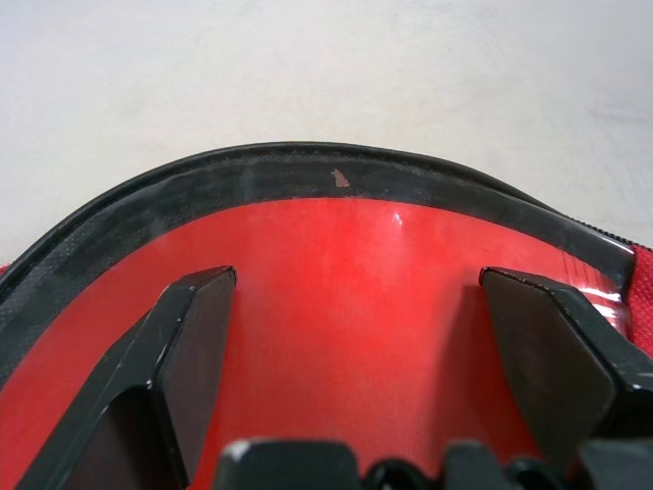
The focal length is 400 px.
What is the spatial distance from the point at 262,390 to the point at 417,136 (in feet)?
0.397

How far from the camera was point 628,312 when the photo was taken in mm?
101

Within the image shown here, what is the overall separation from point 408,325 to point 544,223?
0.170 ft

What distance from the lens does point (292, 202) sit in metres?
0.124

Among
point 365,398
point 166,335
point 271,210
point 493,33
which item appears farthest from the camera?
point 493,33

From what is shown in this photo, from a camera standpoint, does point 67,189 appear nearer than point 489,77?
Yes

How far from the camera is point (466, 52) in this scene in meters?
0.215

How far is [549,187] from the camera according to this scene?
15.1 centimetres

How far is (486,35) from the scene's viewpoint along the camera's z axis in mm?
228

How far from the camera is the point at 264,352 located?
3.89 inches

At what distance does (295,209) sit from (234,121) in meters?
0.074

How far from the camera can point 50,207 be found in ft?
0.463

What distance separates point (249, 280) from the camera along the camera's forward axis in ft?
0.361

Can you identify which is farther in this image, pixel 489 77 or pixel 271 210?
pixel 489 77

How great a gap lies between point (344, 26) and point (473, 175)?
0.507ft

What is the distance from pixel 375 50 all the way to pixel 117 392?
0.689ft

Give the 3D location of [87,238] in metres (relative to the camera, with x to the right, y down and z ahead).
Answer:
(-0.068, -0.003, 0.116)

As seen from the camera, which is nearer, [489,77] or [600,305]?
[600,305]

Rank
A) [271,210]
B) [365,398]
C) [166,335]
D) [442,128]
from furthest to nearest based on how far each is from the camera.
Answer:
1. [442,128]
2. [271,210]
3. [365,398]
4. [166,335]

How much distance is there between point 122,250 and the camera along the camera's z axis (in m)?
0.116

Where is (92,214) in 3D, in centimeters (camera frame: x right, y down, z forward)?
(-6.9, -1.0, 12.0)

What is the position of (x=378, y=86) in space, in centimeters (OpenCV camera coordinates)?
(2.5, -7.7, 19.2)
